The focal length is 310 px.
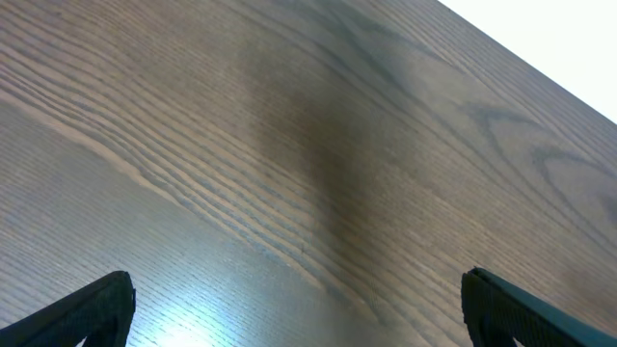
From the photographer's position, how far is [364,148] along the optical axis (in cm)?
32.8

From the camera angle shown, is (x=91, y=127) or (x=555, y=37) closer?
(x=91, y=127)

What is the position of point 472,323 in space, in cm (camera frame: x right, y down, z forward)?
(4.3, 3.9, 8.2)

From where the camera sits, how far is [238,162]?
0.983 ft

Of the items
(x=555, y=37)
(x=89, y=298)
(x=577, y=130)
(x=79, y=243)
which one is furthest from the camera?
(x=577, y=130)

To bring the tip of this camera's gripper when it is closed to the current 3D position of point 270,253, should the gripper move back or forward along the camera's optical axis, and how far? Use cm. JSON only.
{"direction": "forward", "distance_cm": 19.8}

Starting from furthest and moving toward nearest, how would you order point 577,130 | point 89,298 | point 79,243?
point 577,130 → point 79,243 → point 89,298

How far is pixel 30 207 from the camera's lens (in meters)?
0.261

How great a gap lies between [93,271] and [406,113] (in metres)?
0.336

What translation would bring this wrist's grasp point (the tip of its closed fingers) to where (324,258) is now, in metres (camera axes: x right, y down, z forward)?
(0.014, 0.048, 0.207)

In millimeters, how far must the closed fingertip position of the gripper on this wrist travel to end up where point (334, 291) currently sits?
220

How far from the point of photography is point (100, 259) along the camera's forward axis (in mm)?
265

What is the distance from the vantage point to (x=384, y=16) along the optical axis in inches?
14.05

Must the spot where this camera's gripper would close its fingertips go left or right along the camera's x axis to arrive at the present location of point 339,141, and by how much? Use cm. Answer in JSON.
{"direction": "right", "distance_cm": 3.1}

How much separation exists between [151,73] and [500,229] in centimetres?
39.9

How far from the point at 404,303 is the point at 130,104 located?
0.325m

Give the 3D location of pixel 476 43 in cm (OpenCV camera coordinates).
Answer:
(20.2, -15.8, 37.7)

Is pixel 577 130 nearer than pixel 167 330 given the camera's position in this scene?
No

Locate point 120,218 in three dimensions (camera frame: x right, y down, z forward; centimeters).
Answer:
(-16.7, 3.9, 27.3)

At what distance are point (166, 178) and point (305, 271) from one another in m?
0.154

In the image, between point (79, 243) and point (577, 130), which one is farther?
point (577, 130)

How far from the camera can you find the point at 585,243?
36.5cm

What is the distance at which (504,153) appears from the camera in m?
0.361

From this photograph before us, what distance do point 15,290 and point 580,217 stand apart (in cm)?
57.4

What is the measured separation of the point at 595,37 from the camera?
12.87 inches

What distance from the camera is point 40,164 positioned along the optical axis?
26.7 cm

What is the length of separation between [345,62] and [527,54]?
0.236 metres
